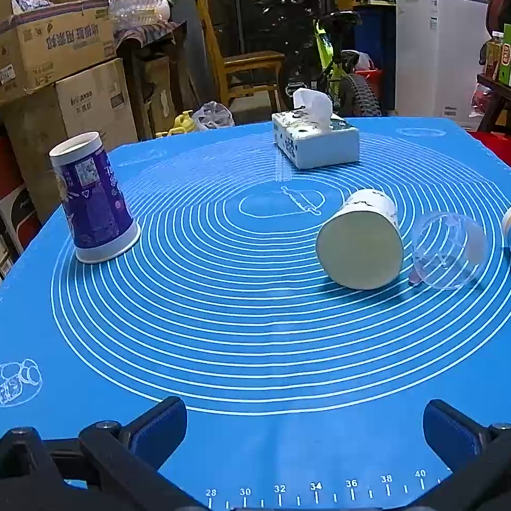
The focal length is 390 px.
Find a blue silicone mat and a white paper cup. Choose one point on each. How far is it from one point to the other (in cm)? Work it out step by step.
Blue silicone mat: pixel (228, 308), depth ≈ 30.9 cm
White paper cup: pixel (362, 247), depth ≈ 29.4 cm
Difference in the image plane ≈ 11.4 cm
Depth difference = 30.9 − 29.4 = 1.5 cm
Total distance = √(difference in the image plane² + depth difference²) = √(11.4² + 1.5²) = 11.5 cm
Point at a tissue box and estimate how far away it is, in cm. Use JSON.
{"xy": [315, 139], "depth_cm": 47.5}
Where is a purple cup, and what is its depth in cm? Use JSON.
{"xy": [94, 200], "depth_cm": 33.7}
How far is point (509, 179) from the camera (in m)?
0.473
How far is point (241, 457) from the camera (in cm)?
21.5
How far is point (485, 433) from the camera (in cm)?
9.9
